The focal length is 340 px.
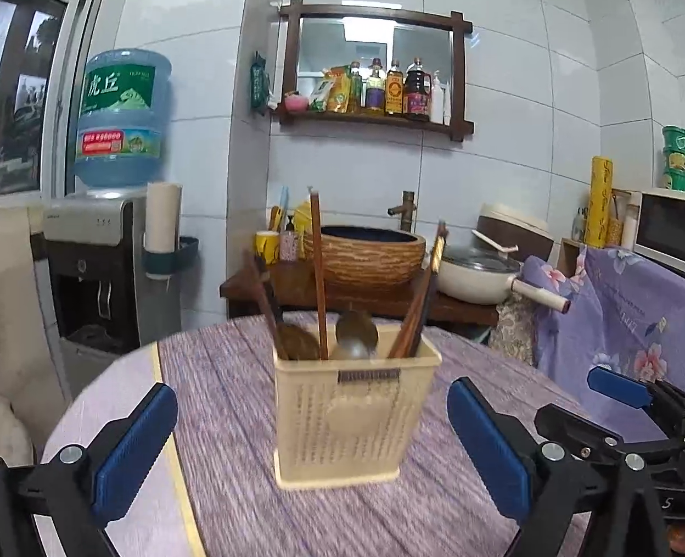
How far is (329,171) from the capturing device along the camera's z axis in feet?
4.035

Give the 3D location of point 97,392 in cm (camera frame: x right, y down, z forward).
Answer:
(-33.2, 15.6, 35.3)

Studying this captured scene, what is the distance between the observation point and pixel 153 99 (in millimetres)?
677

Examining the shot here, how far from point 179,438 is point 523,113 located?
4.923ft

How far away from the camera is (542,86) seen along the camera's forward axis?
3.527 ft

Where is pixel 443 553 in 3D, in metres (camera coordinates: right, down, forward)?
(0.097, 0.241, 0.215)

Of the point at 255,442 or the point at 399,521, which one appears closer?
the point at 399,521

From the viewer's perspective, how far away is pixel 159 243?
706 mm

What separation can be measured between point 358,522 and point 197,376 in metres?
0.308

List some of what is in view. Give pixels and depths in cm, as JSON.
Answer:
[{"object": "worktop", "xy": [256, 550], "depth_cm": 20.7}, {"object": "basket", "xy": [354, 412], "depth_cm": 26.5}]

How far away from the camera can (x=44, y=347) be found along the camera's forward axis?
0.669 meters

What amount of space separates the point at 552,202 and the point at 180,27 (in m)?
1.524

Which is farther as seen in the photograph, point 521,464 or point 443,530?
point 443,530

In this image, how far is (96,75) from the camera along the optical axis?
0.557m

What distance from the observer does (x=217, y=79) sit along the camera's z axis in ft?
2.594

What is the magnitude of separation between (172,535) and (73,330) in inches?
33.15

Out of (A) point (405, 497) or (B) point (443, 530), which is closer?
(B) point (443, 530)

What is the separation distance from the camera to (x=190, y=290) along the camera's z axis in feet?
3.149
